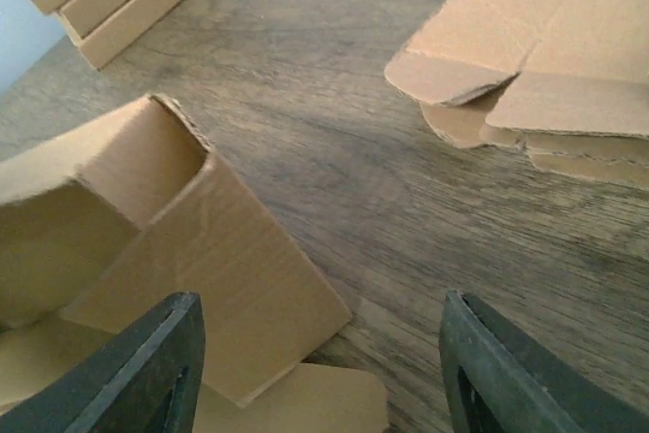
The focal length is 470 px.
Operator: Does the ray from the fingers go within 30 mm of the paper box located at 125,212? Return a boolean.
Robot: false
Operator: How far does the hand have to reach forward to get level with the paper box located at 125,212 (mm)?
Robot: 34 mm
